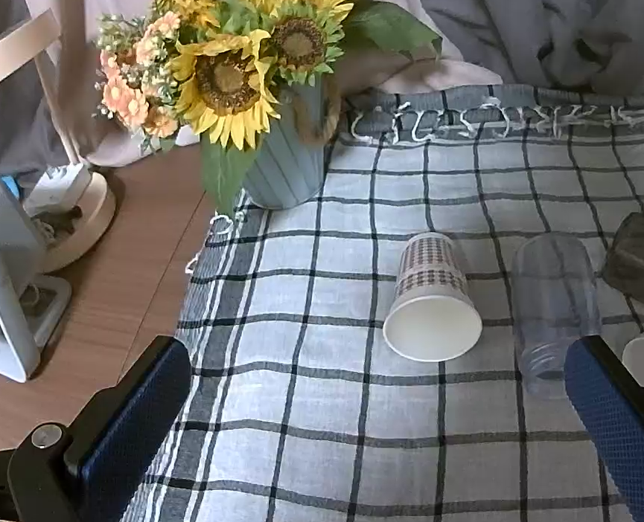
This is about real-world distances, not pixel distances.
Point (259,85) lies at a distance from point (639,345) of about 33.8 cm.
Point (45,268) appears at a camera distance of 51.5 cm.
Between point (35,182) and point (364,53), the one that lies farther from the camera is point (35,182).
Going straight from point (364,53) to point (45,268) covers 49.2 cm.
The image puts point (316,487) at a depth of 30.6 cm.
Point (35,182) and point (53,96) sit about 21.2 cm from each other.
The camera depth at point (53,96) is 56.0 cm.
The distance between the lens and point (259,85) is 31.1 cm.
